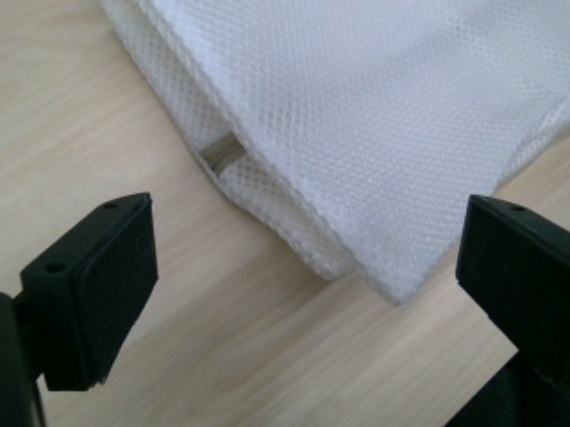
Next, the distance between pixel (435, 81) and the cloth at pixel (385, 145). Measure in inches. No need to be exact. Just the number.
2
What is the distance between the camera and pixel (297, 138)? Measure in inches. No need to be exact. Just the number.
7
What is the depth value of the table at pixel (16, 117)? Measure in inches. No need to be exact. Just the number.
7
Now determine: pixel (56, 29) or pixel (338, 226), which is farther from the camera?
pixel (56, 29)
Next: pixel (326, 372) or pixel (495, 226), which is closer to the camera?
pixel (495, 226)
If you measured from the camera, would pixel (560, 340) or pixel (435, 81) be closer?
pixel (560, 340)
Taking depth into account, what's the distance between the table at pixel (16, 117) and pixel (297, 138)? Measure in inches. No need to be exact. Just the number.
5
